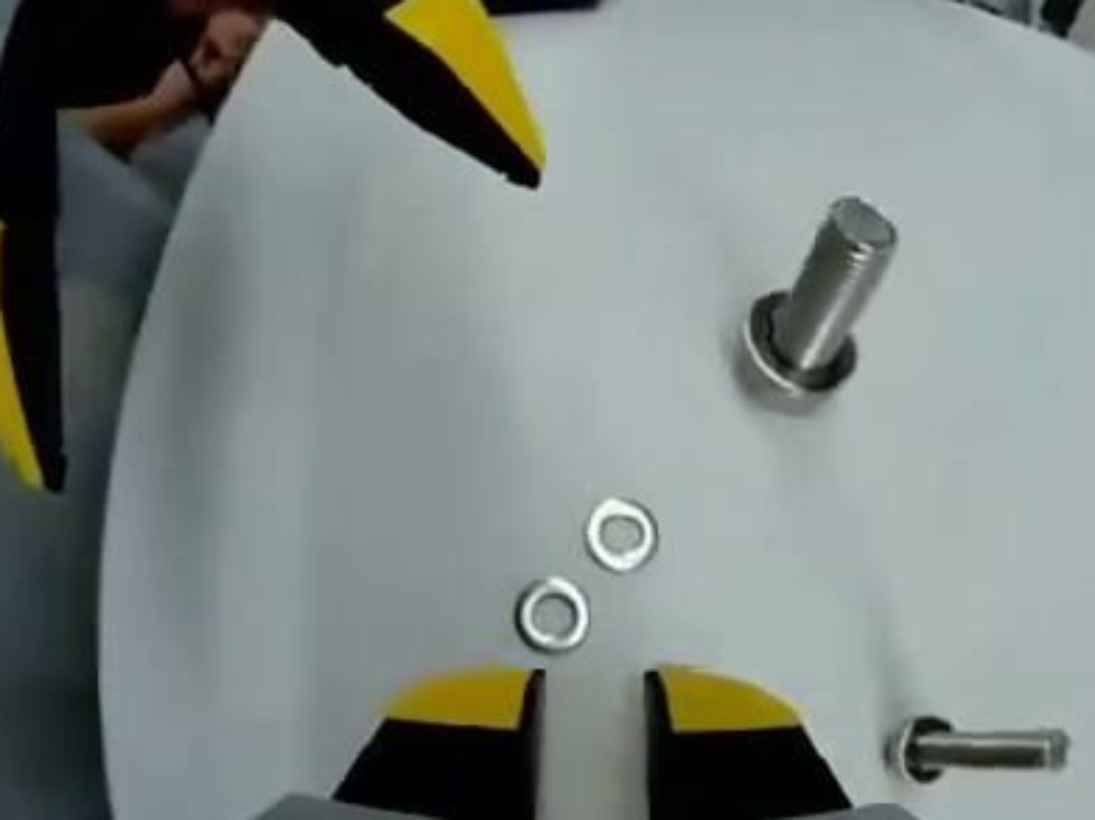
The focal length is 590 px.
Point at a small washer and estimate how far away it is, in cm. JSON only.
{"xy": [555, 589], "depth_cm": 14.9}
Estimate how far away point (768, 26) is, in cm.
29.8
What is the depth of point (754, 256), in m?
0.203
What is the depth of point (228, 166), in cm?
23.5
